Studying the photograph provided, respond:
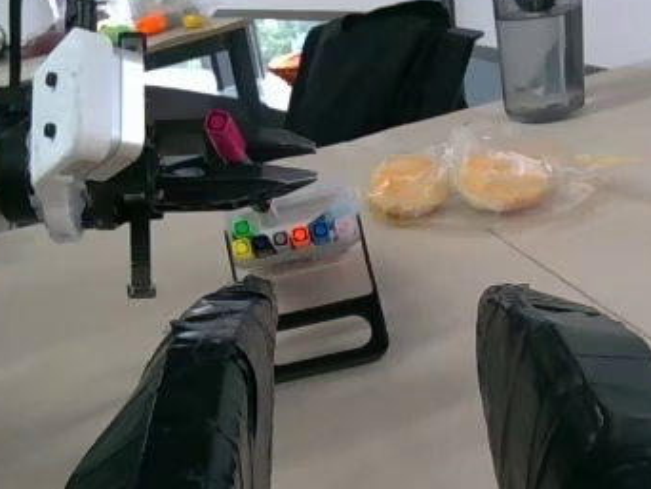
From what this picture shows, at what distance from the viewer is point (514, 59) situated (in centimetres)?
71.1

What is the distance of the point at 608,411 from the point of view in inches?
2.54

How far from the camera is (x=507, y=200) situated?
523 mm

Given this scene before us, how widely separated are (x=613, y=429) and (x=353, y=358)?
1.085ft

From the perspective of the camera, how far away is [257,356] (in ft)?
0.274

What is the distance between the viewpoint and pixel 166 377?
7.0 centimetres

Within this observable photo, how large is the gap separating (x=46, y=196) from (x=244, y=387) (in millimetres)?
227

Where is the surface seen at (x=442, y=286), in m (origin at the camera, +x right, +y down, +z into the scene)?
(0.071, 0.025, 0.459)

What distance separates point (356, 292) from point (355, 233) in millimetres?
32

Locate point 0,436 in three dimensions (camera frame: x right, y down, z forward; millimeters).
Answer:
(-175, 104, 401)

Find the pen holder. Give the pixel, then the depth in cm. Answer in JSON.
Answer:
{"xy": [305, 271], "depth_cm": 39.8}

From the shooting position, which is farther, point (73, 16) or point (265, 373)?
point (73, 16)

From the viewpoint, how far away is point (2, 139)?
298mm

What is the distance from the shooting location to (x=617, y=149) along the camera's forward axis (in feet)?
2.009

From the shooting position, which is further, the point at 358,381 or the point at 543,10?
the point at 543,10

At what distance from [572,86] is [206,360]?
0.687 meters

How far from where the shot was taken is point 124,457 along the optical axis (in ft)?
0.206

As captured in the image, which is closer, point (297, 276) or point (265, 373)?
point (265, 373)
